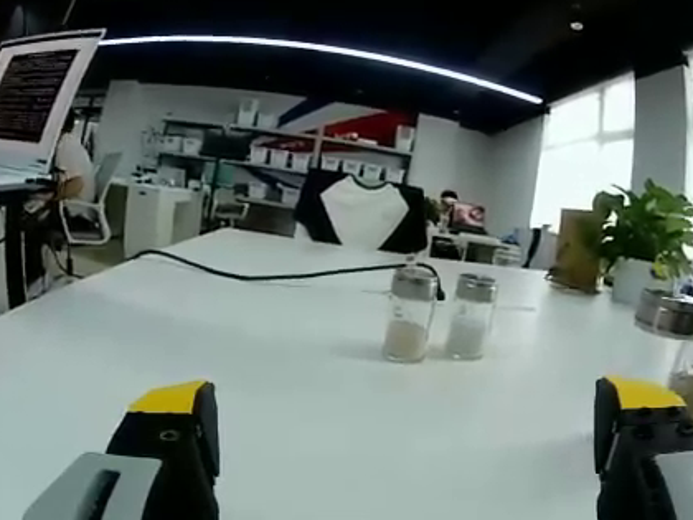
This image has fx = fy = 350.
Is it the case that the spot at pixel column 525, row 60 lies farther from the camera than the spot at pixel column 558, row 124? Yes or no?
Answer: no
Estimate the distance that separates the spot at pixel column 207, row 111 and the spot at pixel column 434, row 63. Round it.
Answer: 3.4 m
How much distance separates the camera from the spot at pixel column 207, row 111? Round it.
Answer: 4.8 m
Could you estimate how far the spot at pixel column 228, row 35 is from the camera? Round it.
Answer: 3.4 m
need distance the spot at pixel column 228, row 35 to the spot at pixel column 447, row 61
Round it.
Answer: 2.7 m
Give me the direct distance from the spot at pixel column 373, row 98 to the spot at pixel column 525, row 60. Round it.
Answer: 2.6 m
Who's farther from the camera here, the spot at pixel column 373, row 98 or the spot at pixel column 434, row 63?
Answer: the spot at pixel column 373, row 98
